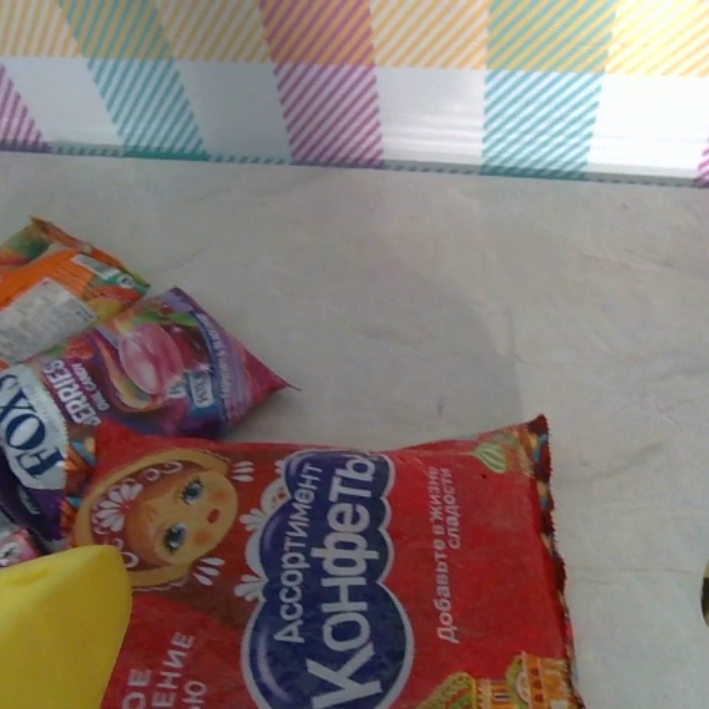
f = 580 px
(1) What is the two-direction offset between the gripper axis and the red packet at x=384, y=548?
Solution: Left 0.4 in and down 4.1 in.
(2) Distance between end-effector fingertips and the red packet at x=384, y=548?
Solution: 6.0 in.
